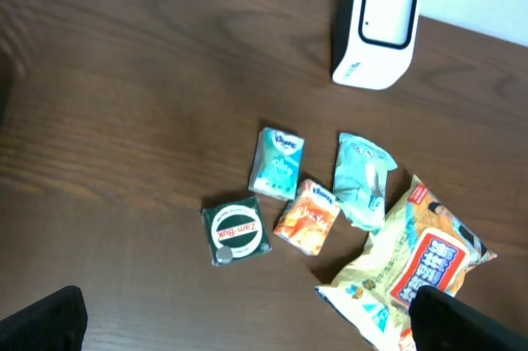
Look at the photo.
Q: Is the pale green packet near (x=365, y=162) less than 5.8 inches wide from edge to edge? Yes or no?
A: Yes
Q: In the robot's view, is the blue tissue pack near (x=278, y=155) narrower than 1 inch? Yes or no?
A: No
Q: Starting from the pale green packet, which way in the image do you go to reach the snack bag near (x=423, y=252): up or down?
A: Down
Q: In this photo, would you say the snack bag near (x=423, y=252) is down or up from the blue tissue pack?
A: Down
Q: Is the snack bag near (x=423, y=252) sitting left or right of the blue tissue pack in the photo?
A: Right
